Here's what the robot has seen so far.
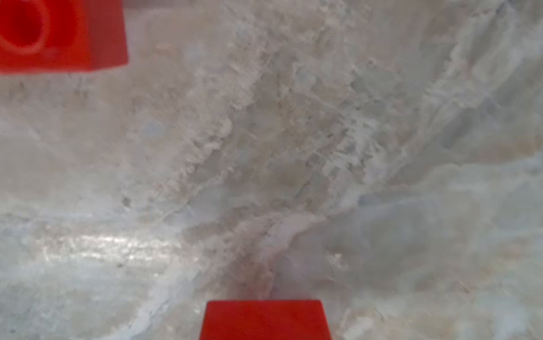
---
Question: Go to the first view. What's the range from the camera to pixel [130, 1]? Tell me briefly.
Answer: The depth is 3.8 inches.

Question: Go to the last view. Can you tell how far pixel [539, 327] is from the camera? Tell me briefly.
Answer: It's about 4.9 inches away.

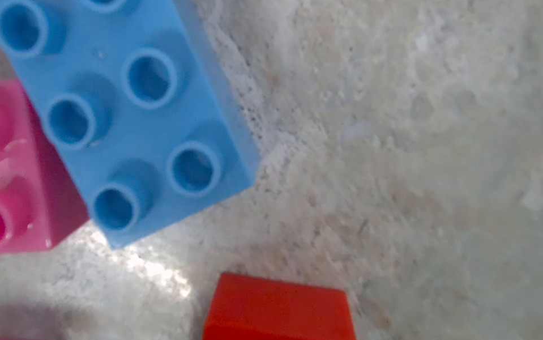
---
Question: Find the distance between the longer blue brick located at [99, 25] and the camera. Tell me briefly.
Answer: 2.6 inches or so.

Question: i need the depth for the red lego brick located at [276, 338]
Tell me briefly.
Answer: 3.2 inches or so.

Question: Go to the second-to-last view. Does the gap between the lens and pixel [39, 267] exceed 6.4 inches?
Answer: no

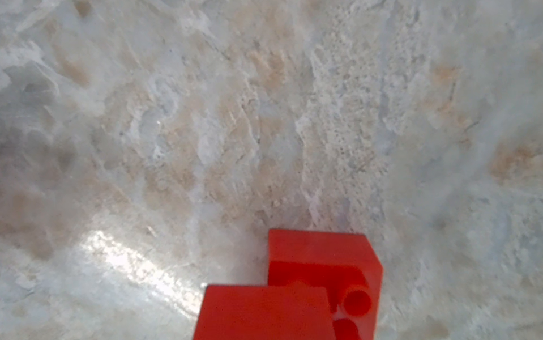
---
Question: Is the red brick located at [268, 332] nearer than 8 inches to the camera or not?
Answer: yes

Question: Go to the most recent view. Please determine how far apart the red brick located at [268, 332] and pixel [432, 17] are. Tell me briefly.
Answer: Approximately 3.5 inches.

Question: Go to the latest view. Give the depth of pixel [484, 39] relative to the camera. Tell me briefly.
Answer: Looks like 4.3 inches.

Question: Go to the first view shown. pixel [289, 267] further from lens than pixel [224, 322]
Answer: yes

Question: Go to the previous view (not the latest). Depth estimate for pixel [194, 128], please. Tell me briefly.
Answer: Roughly 2.7 inches from the viewpoint.

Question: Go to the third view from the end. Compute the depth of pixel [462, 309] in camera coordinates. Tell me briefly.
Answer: About 4.8 inches.

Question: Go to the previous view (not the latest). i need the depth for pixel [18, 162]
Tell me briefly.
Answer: 2.8 inches.

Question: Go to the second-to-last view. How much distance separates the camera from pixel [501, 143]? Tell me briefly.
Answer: Pixel [501, 143] sits about 3.4 inches away.

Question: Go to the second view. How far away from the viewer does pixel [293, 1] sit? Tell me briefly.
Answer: Around 3.2 inches.

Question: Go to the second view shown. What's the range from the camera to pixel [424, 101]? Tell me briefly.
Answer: About 3.3 inches.

